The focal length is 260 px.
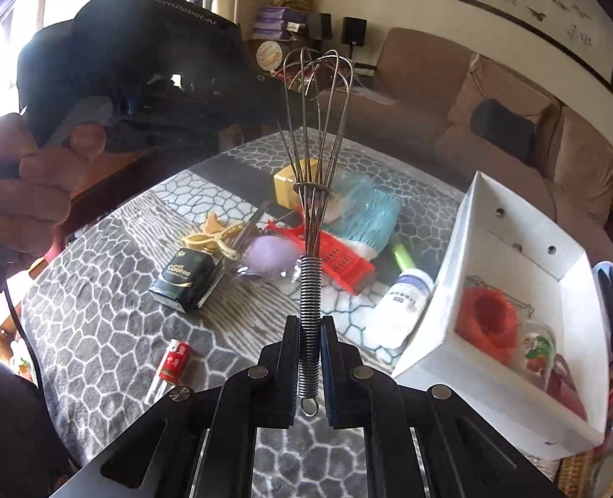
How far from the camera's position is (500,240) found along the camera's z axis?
41.3 centimetres

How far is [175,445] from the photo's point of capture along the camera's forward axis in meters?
0.044

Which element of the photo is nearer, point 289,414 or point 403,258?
point 289,414

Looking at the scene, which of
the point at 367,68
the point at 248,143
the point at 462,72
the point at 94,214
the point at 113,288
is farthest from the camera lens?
the point at 367,68

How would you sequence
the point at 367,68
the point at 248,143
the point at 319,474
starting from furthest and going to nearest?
the point at 367,68, the point at 248,143, the point at 319,474

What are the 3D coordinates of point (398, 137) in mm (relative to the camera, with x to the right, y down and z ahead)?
(395, -484, 982)

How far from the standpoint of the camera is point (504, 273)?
0.353 m

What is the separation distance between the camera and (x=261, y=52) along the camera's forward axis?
142.4 cm

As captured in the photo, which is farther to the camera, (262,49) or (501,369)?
(262,49)

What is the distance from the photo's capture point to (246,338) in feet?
0.836

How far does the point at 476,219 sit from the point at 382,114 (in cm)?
77.5

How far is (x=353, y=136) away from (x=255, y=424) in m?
1.218

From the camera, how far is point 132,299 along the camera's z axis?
0.264 metres

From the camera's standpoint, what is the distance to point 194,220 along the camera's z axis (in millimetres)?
373

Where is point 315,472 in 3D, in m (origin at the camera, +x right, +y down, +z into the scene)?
(0.008, 0.200, 0.164)

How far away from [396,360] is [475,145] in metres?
1.078

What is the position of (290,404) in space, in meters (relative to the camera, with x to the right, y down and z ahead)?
(-0.005, 0.047, 0.067)

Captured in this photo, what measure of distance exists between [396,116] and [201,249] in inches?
41.00

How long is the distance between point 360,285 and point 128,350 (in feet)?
0.937

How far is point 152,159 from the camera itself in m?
0.782

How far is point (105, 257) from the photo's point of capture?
30.1cm

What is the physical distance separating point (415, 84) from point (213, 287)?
1590 millimetres

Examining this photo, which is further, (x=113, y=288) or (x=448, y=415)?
(x=113, y=288)
